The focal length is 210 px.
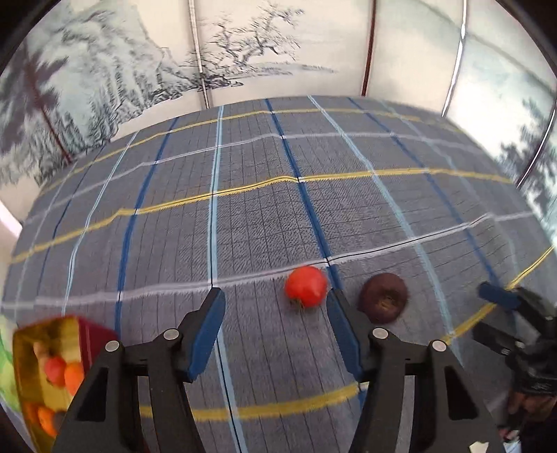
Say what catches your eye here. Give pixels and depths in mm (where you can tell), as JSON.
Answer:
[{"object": "gold tin", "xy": [24, 352]}, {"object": "small red fruit", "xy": [306, 286], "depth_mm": 148}, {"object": "dark brown fruit", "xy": [383, 301], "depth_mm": 140}]

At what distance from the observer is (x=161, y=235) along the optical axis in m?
0.205

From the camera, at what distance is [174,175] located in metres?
0.264

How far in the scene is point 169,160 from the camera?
0.287 metres

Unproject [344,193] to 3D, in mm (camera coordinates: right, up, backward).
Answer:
(78, 50, -235)

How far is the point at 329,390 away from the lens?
12.4 centimetres

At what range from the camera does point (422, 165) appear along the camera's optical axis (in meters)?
0.278

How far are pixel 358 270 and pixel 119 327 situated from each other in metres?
0.227

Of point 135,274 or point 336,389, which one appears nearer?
point 336,389

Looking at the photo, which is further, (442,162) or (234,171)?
(442,162)

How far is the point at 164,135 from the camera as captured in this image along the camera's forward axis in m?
0.343

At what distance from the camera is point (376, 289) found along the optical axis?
0.465 feet

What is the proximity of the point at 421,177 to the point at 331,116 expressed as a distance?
210 mm

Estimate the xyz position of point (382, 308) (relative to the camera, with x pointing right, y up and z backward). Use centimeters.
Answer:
(7.8, -5.3, -13.9)

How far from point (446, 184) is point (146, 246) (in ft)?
1.383

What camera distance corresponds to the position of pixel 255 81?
476 mm

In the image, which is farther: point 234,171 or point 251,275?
point 234,171

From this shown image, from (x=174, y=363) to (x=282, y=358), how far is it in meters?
0.097
